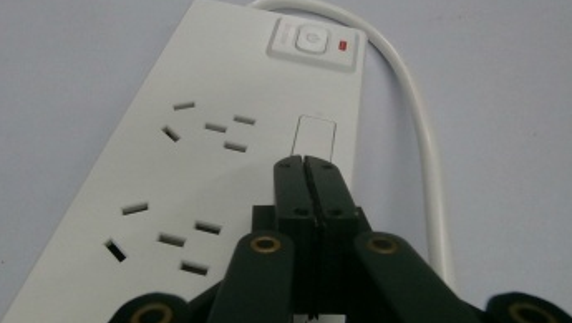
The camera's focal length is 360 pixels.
Operator: I want to know how far the switch near column 310, row 38 is from the camera. [millimetres] Answer in JSON.
Robot: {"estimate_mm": 160}
Operator: What is the distance between the camera and pixel column 542, row 289? [millimetres] Answer in JSON.
Robot: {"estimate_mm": 136}
Operator: how much deeper in the frame is pixel column 458, row 62 than pixel column 42, row 144
[millimetres] Answer in JSON.
Robot: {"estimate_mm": 61}
Operator: Please determine whether pixel column 378, row 217 is closer to the camera than pixel column 362, row 270. Answer in JSON.
Robot: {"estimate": false}
Operator: Which is at a greater distance from the camera, pixel column 425, row 95 or pixel column 254, row 131? Answer in JSON.
Robot: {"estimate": "pixel column 425, row 95"}
Operator: Tell me how far it is between pixel column 425, row 95 and the switch near column 310, row 38. [millimetres] Answer in JSON.
Robot: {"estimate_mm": 69}
